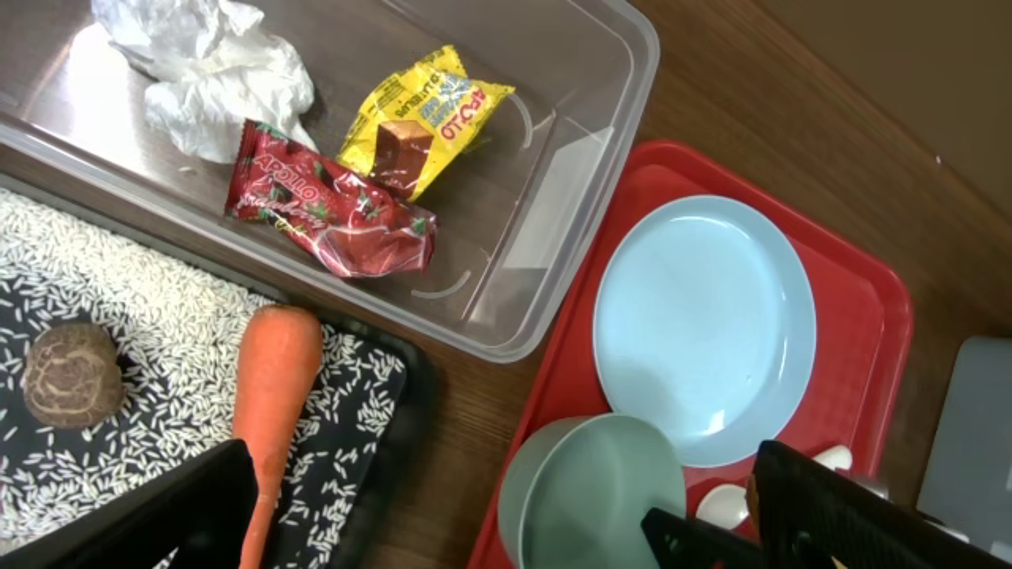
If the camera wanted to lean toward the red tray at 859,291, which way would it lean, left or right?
right
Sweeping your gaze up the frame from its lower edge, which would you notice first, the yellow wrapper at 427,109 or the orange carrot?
the orange carrot
